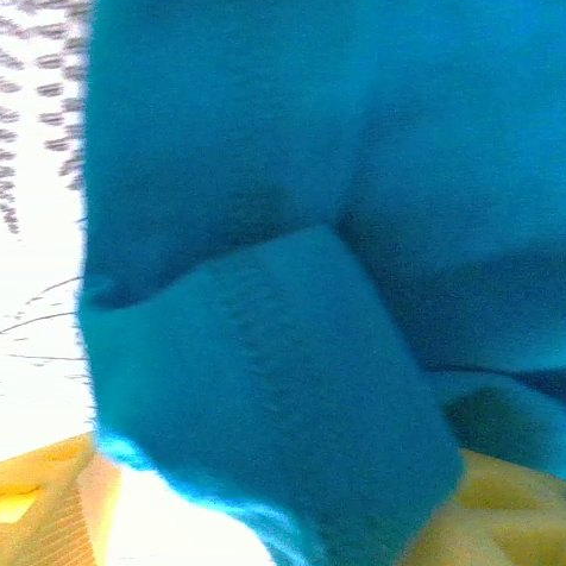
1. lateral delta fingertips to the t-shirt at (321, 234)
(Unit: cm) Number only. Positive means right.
1.4
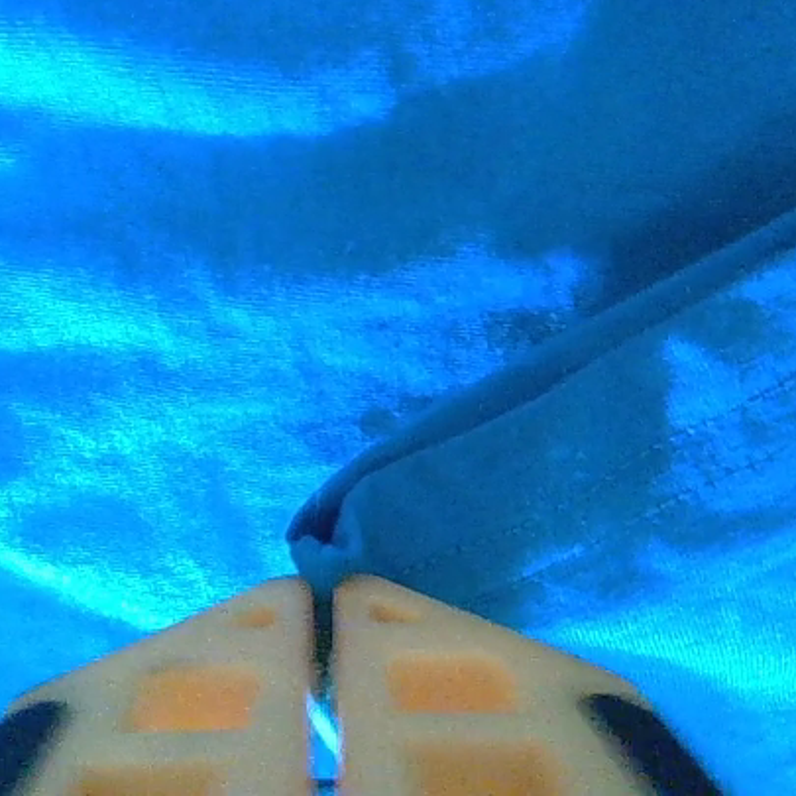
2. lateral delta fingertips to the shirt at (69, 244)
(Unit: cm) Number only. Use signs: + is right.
-3.4
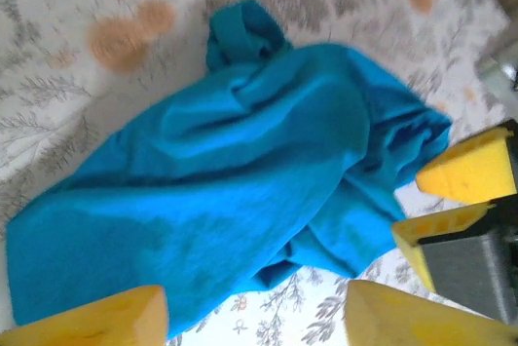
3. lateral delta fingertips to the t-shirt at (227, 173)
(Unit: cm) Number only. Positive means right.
-1.5
